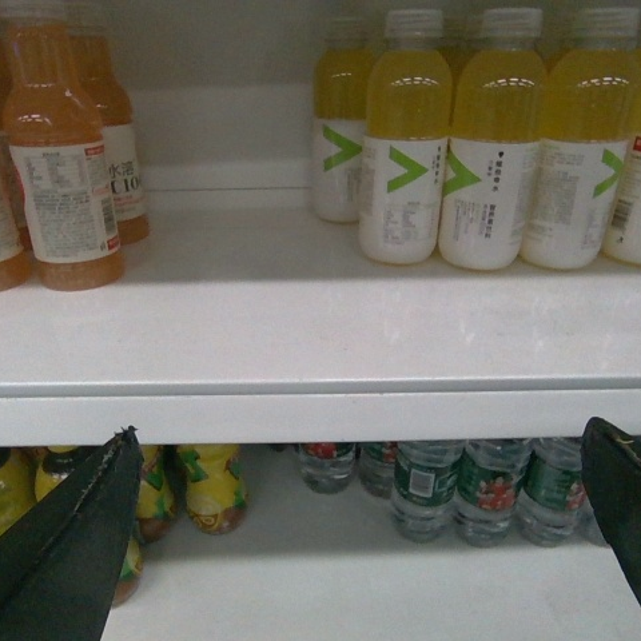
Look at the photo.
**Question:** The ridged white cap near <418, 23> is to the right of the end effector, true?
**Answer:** Yes.

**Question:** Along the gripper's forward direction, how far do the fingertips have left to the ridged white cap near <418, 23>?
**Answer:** About 357mm, forward only.

